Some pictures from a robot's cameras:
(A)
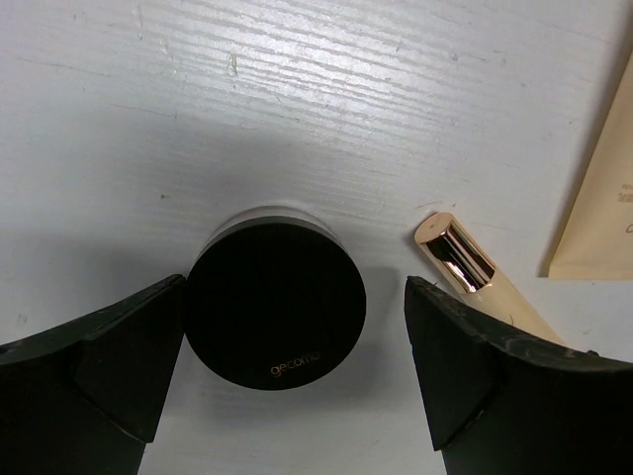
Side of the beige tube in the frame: right.
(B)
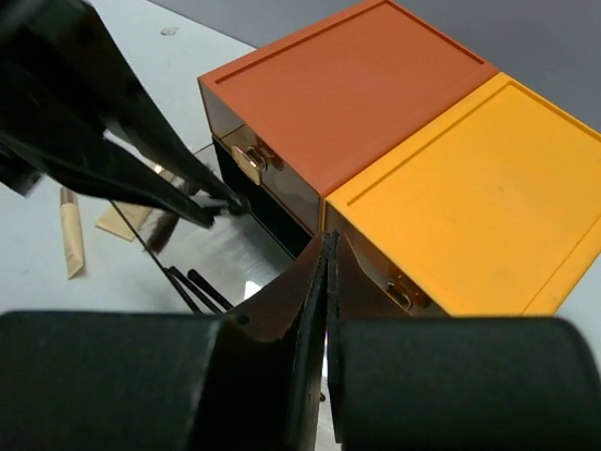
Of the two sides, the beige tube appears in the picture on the left.
